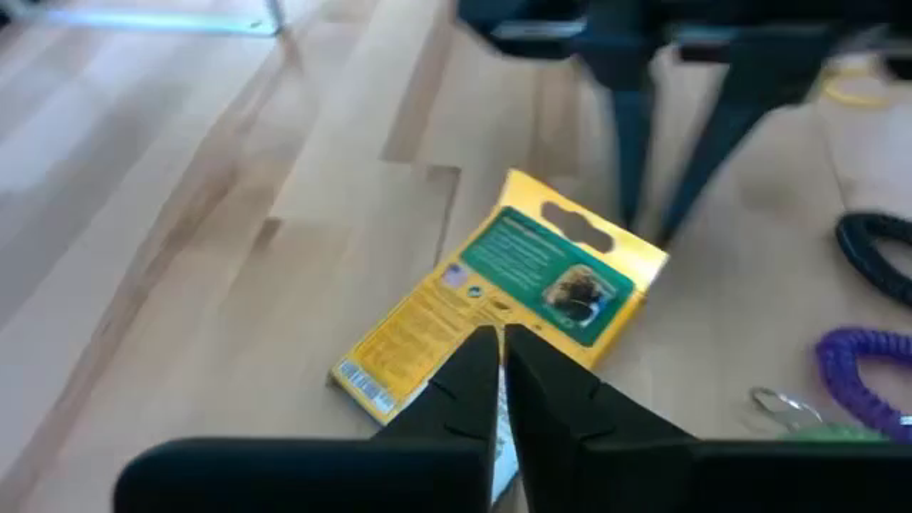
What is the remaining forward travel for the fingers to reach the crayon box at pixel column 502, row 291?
0.063 meters forward.
